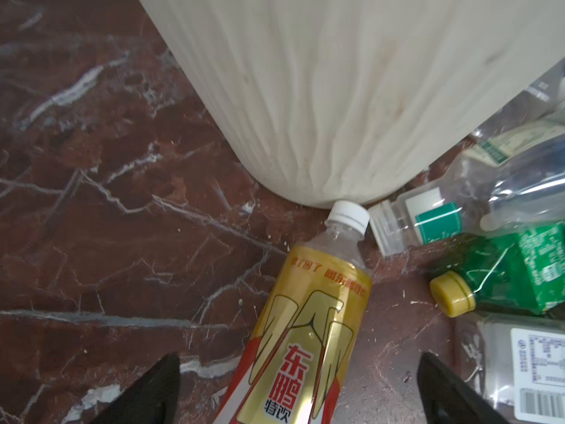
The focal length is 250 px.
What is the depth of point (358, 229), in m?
0.188
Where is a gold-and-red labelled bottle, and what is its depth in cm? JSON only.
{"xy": [314, 333], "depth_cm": 15.3}
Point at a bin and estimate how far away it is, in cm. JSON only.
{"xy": [329, 97], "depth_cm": 8.8}
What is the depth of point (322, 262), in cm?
16.4
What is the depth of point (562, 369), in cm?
16.8
